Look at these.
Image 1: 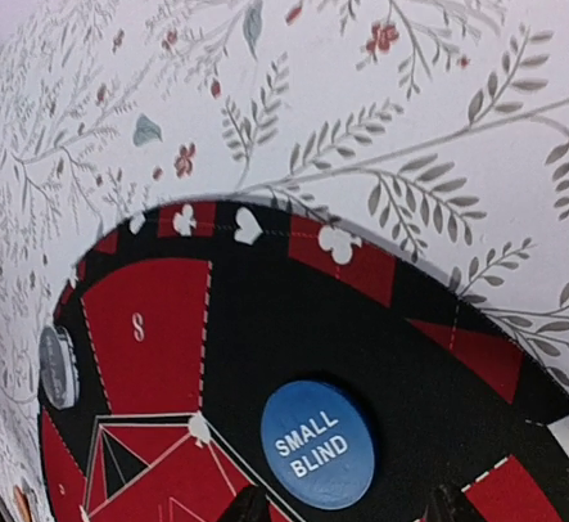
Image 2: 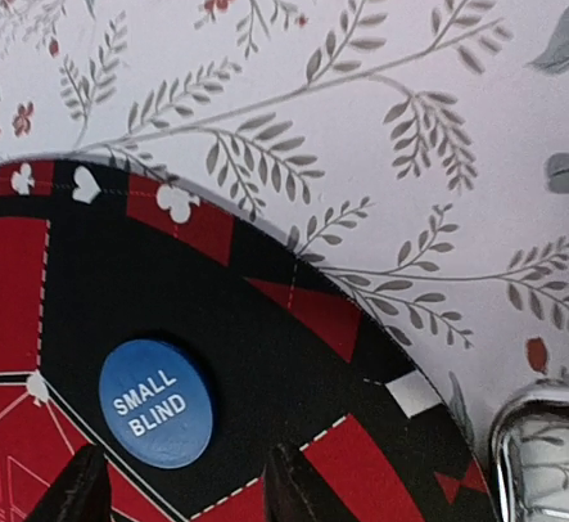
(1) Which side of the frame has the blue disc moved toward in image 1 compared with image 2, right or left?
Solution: right
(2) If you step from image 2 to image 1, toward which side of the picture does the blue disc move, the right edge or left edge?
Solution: right edge
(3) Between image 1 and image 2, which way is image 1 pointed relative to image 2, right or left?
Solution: left
